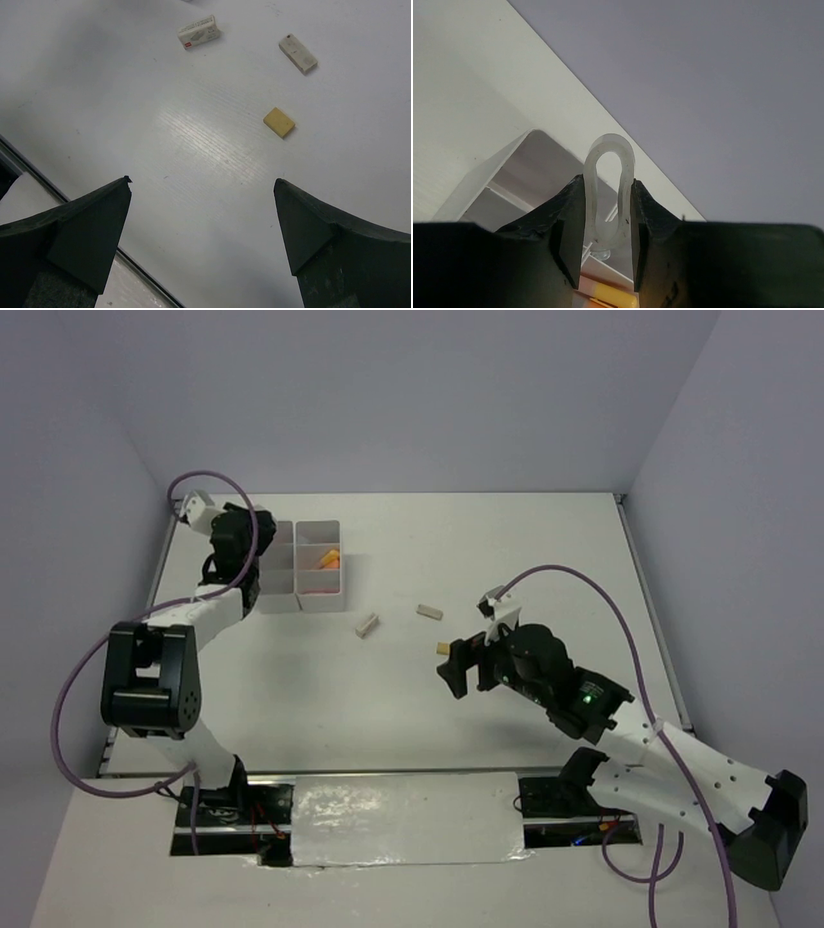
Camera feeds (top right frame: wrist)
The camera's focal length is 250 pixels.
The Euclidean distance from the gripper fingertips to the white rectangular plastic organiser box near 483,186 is 7.8 cm.
